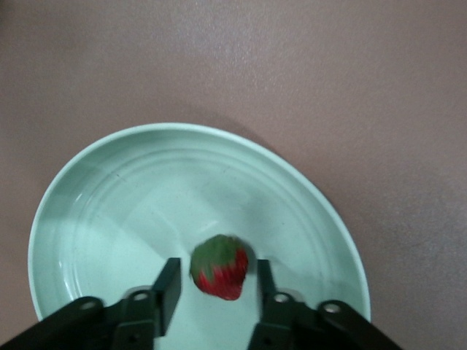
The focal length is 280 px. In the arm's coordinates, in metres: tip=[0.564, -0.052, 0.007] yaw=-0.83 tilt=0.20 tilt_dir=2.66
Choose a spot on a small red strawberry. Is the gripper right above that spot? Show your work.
Small red strawberry: pixel (220, 260)
Spot straight below the gripper: (218, 284)
Offset right in the picture ≈ 0.005 m
Offset up in the picture ≈ 0.021 m
Picture right, in the arm's axes = (cos(yaw), sin(yaw)) = (cos(-0.83), sin(-0.83)) = (0.675, -0.738)
Picture up, in the arm's axes = (-sin(yaw), cos(yaw)) = (0.738, 0.675)
Move = offset right · picture right + offset up · picture up = 0.005 · (0.675, -0.738) + 0.021 · (0.738, 0.675) = (0.019, 0.010) m
Goal = tip + move = (0.564, -0.052) + (0.019, 0.010) = (0.583, -0.042) m
Distance to move = √(0.019² + 0.010²) = 0.021 m
Lined up (within 0.02 m)? 0.021 ≥ 0.02, so no
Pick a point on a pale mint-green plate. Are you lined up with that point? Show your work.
Pale mint-green plate: pixel (151, 189)
Spot straight below the gripper: (218, 284)
Offset right in the picture ≈ -0.041 m
Offset up in the picture ≈ 0.054 m
Picture right, in the arm's axes = (cos(yaw), sin(yaw)) = (cos(-0.83), sin(-0.83)) = (0.675, -0.738)
Picture up, in the arm's axes = (-sin(yaw), cos(yaw)) = (0.738, 0.675)
Move = offset right · picture right + offset up · picture up = -0.041 · (0.675, -0.738) + 0.054 · (0.738, 0.675) = (0.012, 0.067) m
Goal = tip + move = (0.564, -0.052) + (0.012, 0.067) = (0.576, 0.015) m
Distance to move = √(0.012² + 0.067²) = 0.068 m
Lined up (within 0.02 m)? 0.068 ≥ 0.02, so no
